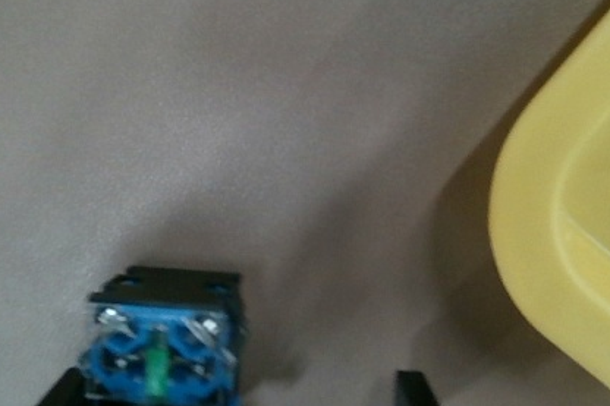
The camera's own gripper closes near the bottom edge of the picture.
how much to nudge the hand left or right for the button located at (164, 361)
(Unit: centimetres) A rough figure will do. Left 2cm.
